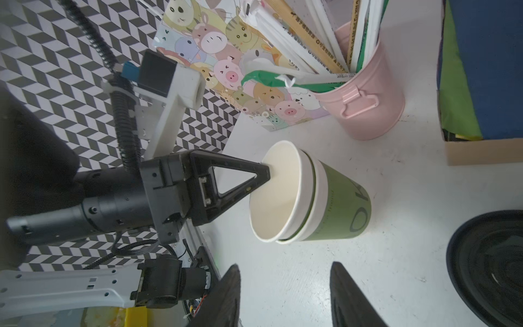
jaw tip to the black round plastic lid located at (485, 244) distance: 191 mm.
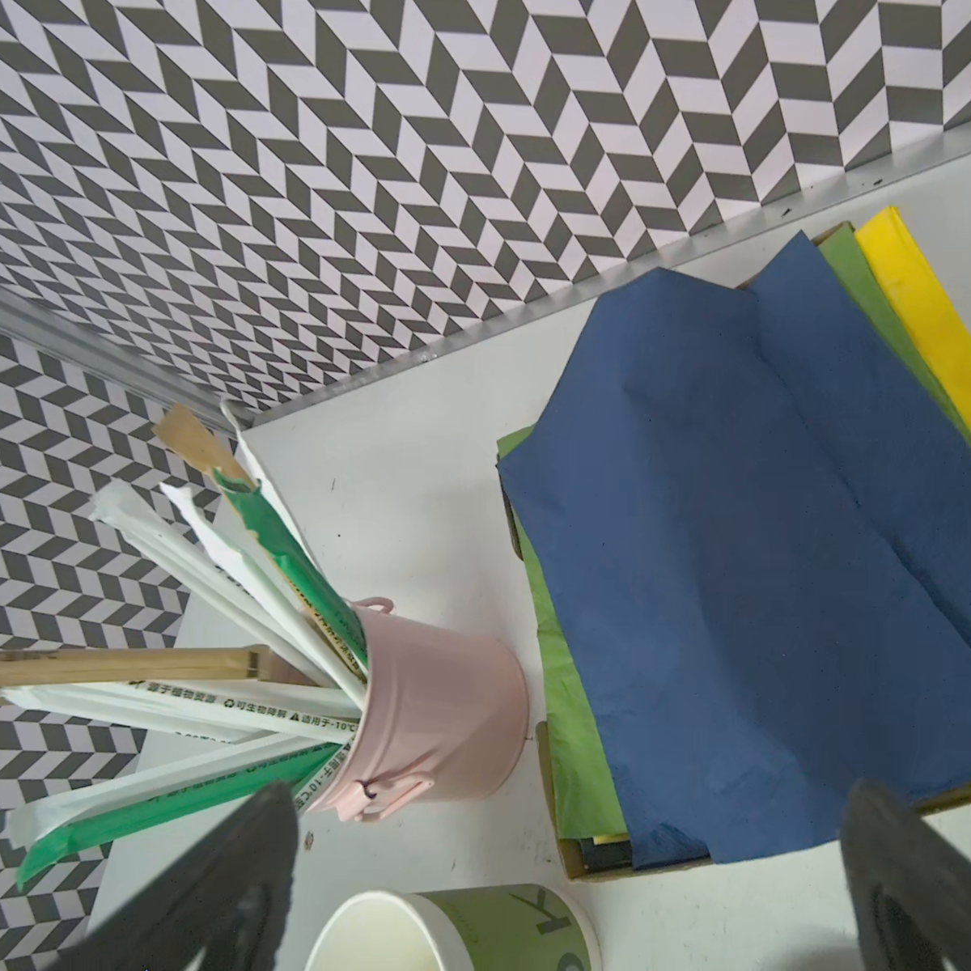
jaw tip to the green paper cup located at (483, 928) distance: 147 mm.
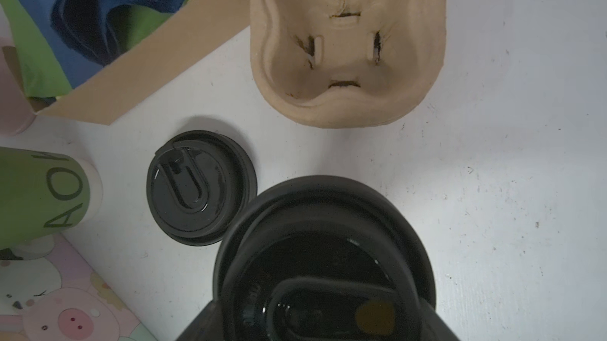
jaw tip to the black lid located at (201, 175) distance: 133 mm.
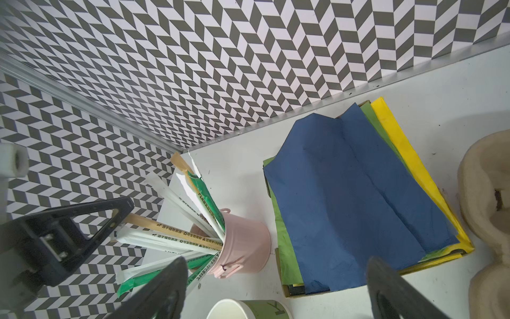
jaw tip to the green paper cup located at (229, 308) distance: 185 mm.
